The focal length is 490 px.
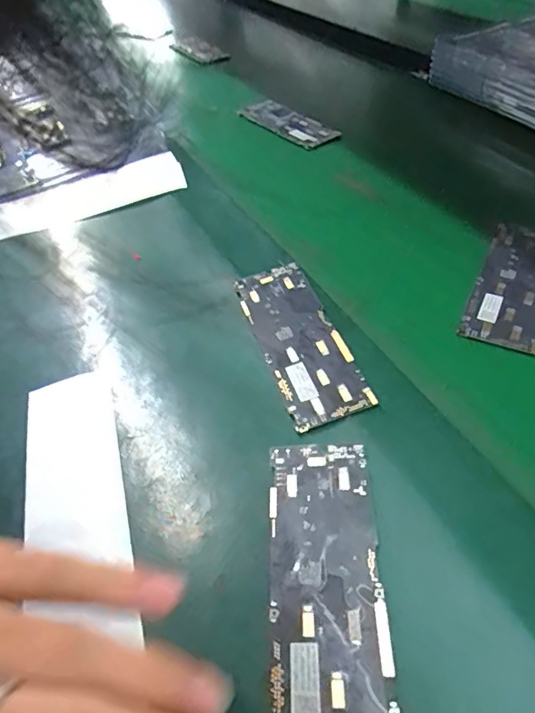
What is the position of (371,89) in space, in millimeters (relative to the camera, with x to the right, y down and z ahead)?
(136, -350, 643)

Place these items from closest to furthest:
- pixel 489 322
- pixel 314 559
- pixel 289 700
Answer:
pixel 289 700 < pixel 314 559 < pixel 489 322

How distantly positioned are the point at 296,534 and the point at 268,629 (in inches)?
1.51

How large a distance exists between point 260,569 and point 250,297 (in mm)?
169

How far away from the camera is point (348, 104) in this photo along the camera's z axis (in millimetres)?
689

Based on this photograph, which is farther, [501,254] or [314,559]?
[501,254]

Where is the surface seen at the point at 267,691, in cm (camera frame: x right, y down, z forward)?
(0.0, 11.9, 17.4)

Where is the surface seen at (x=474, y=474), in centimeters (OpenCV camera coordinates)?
(9.2, 5.3, 21.9)

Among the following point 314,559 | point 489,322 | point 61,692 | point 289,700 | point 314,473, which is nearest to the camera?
point 61,692

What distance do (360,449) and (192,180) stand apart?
0.30 meters

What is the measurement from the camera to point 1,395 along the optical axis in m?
0.29

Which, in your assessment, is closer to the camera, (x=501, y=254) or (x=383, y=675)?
(x=383, y=675)

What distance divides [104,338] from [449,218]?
0.881 ft

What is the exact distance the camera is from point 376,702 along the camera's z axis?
0.554 feet

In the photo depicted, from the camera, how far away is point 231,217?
38.3 cm

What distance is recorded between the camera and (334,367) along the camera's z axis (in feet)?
0.88

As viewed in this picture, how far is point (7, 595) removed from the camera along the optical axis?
0.14 metres

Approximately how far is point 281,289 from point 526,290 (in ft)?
0.51

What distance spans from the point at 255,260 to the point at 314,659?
24.1 centimetres

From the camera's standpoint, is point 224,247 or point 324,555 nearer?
point 324,555

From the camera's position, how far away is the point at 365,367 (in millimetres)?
265

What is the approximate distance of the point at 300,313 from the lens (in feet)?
0.98

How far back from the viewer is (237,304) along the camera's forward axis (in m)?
0.32
